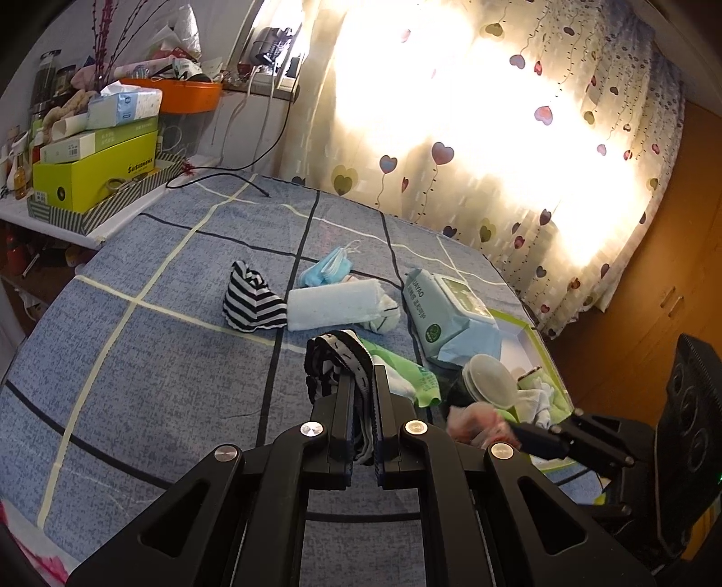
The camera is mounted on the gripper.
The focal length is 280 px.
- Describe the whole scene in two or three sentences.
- A black two-fingered gripper holds a dark patterned piece of cloth above a blue surface crossed by dark and pale lines. Several small items lie around it, including a striped cloth, a white bundle and a soft package, with an open box of things to the right. Behind them are a bright window with heart-patterned curtains, a cluttered shelf on the left and a wooden cupboard on the right.
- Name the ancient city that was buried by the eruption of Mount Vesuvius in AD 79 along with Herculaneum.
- The city was Pompeii.
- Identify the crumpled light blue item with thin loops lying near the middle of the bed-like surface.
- It looks like a disposable face mask.
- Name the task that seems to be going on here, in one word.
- Tidying
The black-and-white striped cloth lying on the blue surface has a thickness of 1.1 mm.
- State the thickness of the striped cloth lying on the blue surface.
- 1.1 mm
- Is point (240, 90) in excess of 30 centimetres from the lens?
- yes
